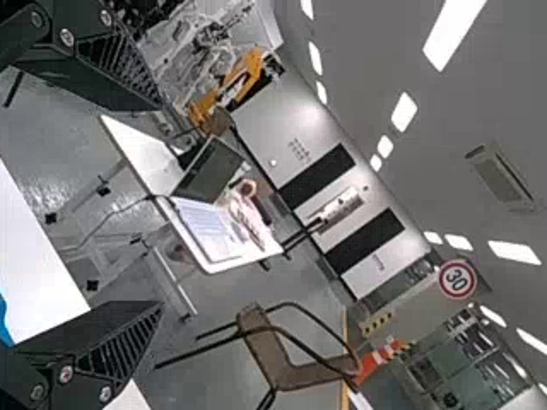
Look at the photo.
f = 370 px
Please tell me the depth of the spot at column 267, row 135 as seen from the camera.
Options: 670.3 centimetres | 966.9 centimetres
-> 966.9 centimetres
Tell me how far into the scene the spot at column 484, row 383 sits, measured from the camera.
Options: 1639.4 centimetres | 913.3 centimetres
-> 913.3 centimetres
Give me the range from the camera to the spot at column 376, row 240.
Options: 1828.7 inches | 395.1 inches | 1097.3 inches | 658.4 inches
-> 395.1 inches
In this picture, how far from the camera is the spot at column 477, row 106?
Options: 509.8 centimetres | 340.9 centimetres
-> 340.9 centimetres
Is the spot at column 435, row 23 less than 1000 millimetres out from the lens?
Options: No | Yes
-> No
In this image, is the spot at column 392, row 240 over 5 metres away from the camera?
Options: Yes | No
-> Yes
